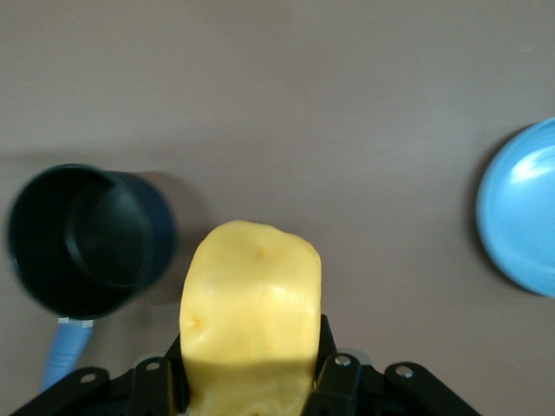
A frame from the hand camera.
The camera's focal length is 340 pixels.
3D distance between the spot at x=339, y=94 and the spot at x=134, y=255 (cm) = 33.1
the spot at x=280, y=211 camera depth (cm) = 41.2
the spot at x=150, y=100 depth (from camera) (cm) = 42.6
